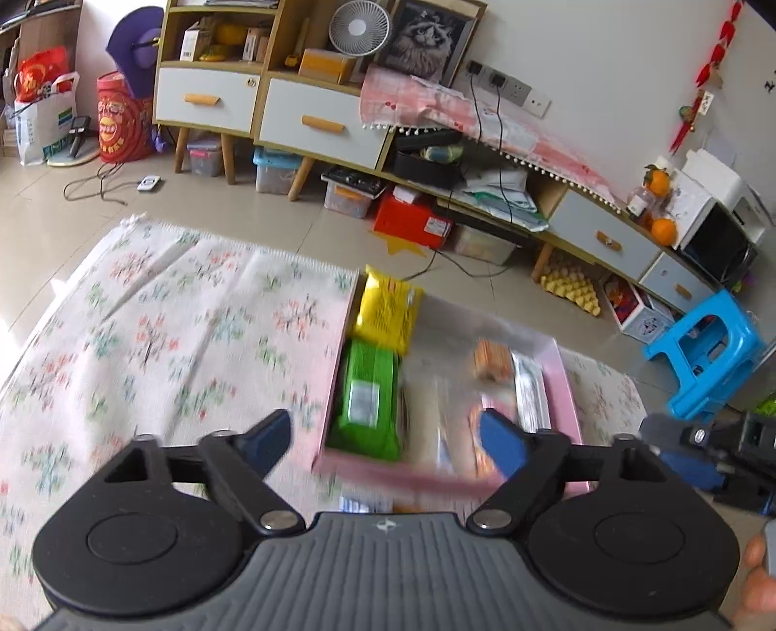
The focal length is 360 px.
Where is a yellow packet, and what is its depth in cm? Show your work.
Position in the image: (388, 311)
Endpoints: (359, 304), (415, 319)
Size in the image = sqrt((415 - 359)**2 + (319 - 304)**2) = 58 px
True size ~ 5.4 cm
Distance = focal length * true size / size in the image = 360 * 5.4 / 58 = 33.5 cm
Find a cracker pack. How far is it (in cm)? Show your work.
Position in the image: (493, 359)
Endpoints: (494, 341), (494, 382)
Size in the image = 382 - 341 = 41 px
True size ~ 4.4 cm
Distance = focal length * true size / size in the image = 360 * 4.4 / 41 = 38.6 cm
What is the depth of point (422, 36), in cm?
83.2
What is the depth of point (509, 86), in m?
0.93
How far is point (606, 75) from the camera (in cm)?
82.1
